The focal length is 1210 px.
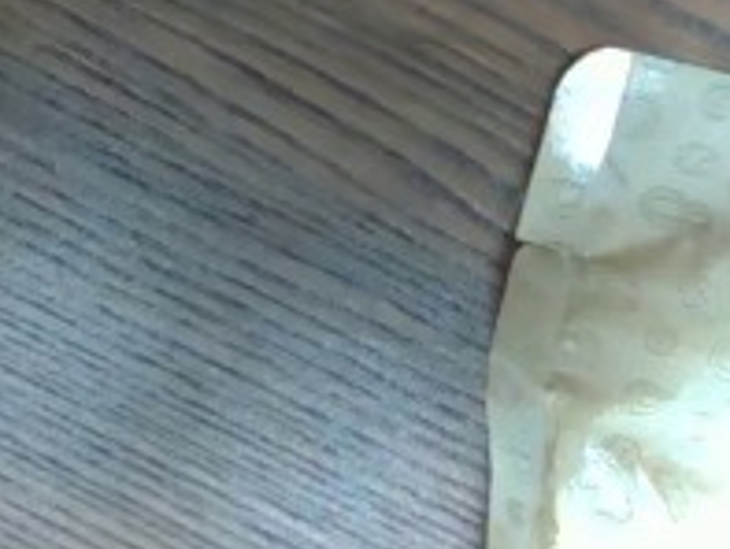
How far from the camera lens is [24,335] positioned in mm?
185

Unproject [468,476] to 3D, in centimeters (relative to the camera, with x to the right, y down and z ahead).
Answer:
(1.5, 3.0, 19.1)

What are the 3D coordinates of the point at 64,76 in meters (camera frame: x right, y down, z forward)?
(-0.043, -0.028, 0.165)

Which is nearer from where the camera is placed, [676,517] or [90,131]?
[90,131]

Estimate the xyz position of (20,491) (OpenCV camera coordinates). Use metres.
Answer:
(-0.057, 0.036, 0.199)

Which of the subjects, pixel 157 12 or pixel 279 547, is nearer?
pixel 157 12

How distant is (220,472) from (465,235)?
0.184 ft

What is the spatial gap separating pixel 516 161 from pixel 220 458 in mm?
67

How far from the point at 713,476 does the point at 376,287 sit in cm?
5.5

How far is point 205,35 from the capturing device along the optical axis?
0.529 ft

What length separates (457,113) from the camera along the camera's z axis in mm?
164

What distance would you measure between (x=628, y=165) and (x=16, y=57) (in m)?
0.085

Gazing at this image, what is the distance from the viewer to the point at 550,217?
0.559 ft

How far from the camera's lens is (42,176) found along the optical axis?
17.3cm

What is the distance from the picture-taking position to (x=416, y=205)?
171 millimetres

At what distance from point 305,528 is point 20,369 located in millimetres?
52

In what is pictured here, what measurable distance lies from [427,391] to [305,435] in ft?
0.067

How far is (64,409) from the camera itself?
0.627 ft

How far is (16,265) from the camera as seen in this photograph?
0.180 meters

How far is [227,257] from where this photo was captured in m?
0.177
